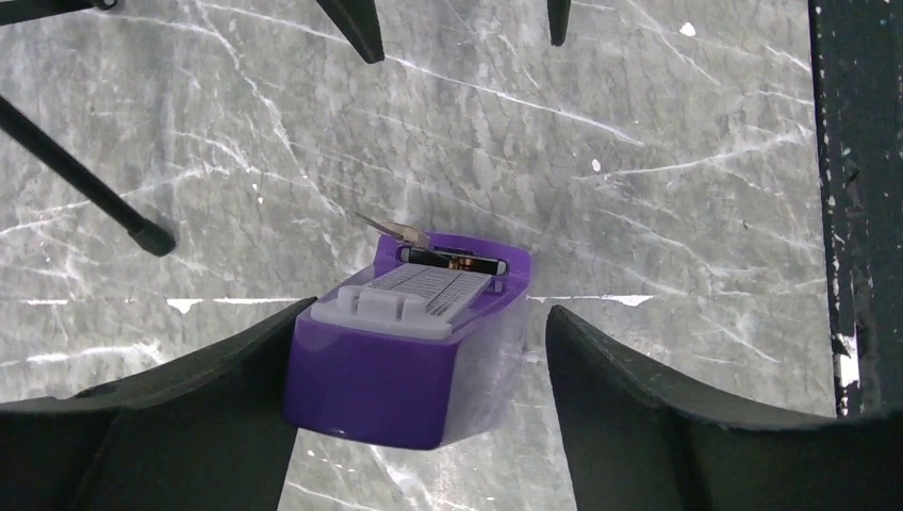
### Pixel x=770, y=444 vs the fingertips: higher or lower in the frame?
Lower.

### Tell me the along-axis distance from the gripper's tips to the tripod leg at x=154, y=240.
12.0 centimetres.

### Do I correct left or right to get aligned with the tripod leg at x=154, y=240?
Left.

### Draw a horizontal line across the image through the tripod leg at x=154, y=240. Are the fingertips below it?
Yes.

